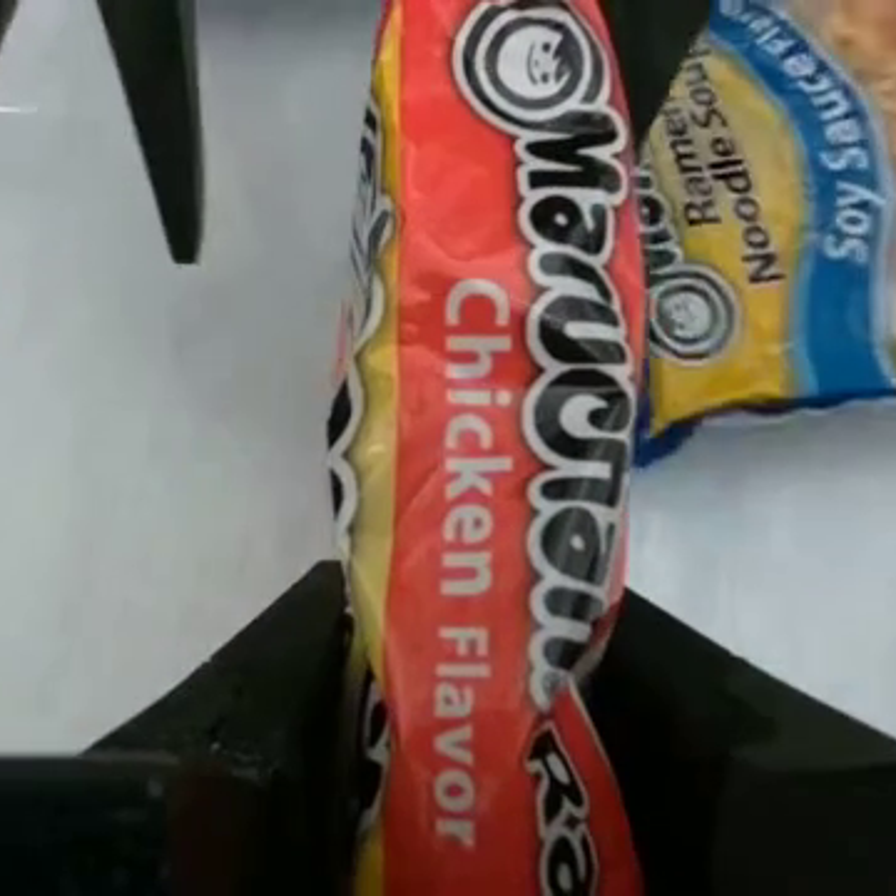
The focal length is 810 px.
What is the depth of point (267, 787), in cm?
5.5
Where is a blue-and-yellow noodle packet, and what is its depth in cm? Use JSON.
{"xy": [884, 260], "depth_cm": 17.3}
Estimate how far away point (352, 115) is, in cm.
23.7
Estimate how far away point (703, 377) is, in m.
0.170
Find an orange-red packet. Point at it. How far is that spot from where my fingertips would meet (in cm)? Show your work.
Where the fingertips would meet: pixel (432, 589), depth ≈ 10.9 cm
Orange-red packet: pixel (491, 349), depth ≈ 7.2 cm
Forward = object depth − fingertip depth = 7.2 − 10.9 = -3.7 cm
Right of the fingertips ≈ 0.2 cm
Down from the fingertips ≈ -2.8 cm
Straight-line distance = √(forward² + right² + down²) = √((-3.7)² + 0.2² + (-2.8)²) = 4.6 cm
